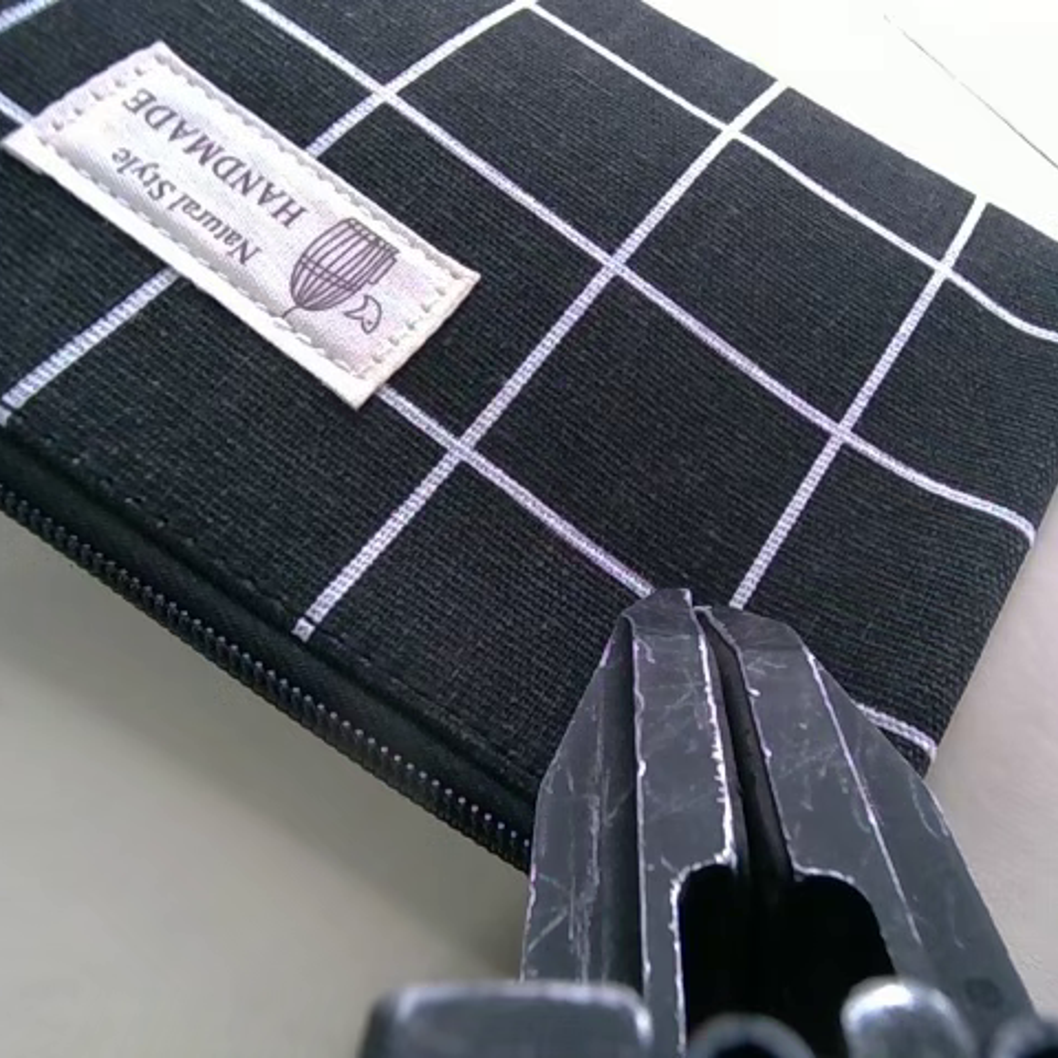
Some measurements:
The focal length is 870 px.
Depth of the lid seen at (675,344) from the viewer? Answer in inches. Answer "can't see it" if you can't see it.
can't see it

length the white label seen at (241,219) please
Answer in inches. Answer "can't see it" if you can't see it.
2.3

